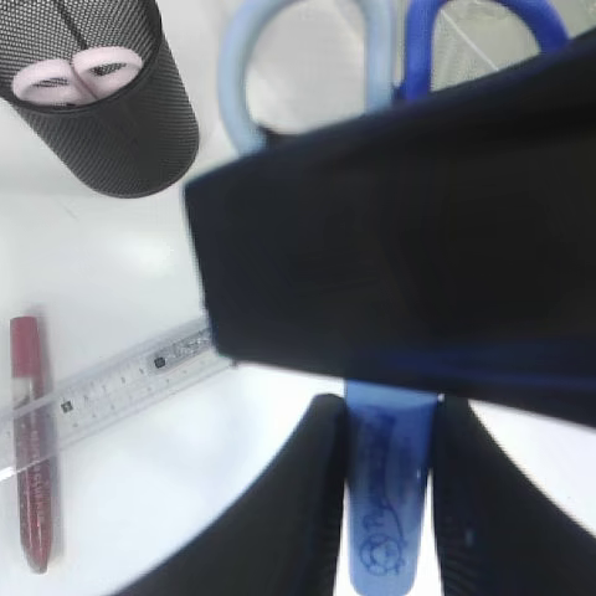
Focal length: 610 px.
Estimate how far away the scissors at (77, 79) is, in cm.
28.6
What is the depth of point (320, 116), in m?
0.391
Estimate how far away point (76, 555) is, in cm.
31.4
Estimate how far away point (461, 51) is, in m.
0.326
